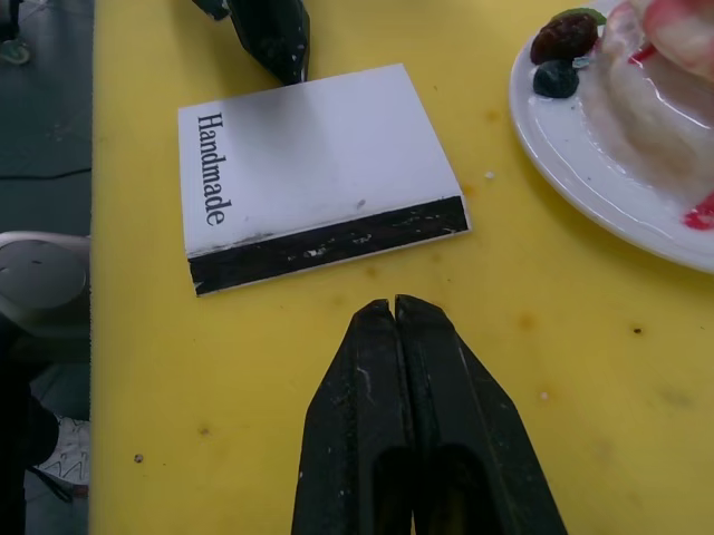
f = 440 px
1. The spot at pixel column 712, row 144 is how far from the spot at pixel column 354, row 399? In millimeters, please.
roughly 113 millimeters
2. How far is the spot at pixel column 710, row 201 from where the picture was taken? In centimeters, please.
roughly 11.6 centimeters
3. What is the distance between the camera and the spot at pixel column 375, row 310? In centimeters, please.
roughly 8.8 centimeters
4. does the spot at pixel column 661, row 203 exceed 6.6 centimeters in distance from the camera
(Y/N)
Y
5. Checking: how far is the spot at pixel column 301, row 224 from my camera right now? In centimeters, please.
roughly 13.6 centimeters
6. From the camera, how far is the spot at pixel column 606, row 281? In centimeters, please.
roughly 12.9 centimeters
